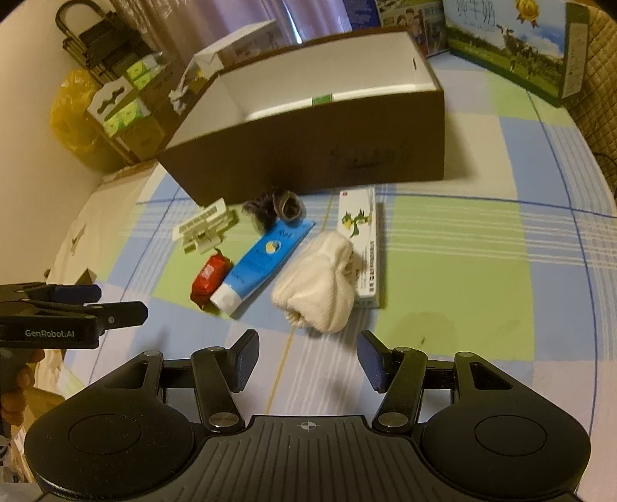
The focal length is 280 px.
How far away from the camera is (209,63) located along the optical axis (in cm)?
52.4

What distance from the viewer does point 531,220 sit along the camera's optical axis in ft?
0.785

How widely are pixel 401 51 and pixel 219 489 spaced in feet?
1.718

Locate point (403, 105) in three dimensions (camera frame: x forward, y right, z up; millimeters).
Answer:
(223, 87, 148)

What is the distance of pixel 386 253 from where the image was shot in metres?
0.281

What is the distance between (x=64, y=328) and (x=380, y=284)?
255 mm

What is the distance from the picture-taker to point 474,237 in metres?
0.256

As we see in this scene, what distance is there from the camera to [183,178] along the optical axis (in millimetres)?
353

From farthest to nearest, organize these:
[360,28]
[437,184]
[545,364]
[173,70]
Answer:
[173,70], [360,28], [437,184], [545,364]

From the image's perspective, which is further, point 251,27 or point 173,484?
point 251,27

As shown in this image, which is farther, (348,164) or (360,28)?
(360,28)

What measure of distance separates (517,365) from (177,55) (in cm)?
211.9

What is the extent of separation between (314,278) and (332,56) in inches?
15.54

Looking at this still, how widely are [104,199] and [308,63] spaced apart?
139.3 centimetres

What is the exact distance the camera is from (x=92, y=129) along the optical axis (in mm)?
1090

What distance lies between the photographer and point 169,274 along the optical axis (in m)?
0.368

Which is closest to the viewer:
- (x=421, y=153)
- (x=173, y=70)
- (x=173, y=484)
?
(x=173, y=484)

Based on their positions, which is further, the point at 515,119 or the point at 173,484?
the point at 515,119

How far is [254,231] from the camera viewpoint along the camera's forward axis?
355 mm

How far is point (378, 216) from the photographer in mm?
306

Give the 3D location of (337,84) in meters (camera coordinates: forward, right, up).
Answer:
(0.433, 0.052, 0.322)

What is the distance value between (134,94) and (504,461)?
1.723 meters

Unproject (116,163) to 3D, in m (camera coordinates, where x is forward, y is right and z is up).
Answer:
(1.321, -1.104, 0.603)
